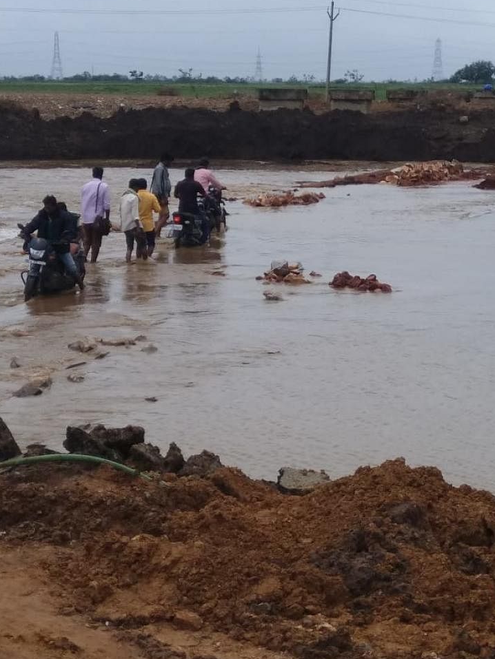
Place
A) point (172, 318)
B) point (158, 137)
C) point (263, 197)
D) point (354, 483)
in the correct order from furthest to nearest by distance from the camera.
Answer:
point (158, 137) > point (263, 197) > point (172, 318) > point (354, 483)

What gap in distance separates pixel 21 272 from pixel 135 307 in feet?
8.32

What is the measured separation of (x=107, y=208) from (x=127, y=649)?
524 inches

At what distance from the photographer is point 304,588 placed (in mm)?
5447

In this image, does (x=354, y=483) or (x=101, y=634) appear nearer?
(x=101, y=634)

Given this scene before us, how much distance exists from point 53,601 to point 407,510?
1935 millimetres

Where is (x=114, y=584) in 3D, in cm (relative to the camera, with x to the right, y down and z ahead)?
(-67, 130, 564)

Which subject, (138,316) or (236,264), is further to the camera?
(236,264)

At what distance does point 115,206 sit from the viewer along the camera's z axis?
2775cm

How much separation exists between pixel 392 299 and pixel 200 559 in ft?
35.1

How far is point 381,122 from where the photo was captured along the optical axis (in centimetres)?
4849

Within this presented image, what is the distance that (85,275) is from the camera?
17155mm

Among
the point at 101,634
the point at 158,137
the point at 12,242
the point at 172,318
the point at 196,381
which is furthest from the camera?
the point at 158,137

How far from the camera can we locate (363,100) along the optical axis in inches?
2189

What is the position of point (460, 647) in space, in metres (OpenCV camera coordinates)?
(0.94, 1.41, 4.89)

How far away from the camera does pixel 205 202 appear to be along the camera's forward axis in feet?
71.5

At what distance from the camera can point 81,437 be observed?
23.3 ft

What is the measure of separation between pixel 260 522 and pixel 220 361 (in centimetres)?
597

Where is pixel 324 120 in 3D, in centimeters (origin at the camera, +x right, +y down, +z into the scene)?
(332, -901, 4771)

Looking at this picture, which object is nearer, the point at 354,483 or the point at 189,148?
the point at 354,483

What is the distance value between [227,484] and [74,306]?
8500 millimetres

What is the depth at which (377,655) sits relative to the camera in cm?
488

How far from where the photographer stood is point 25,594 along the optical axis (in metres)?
5.48
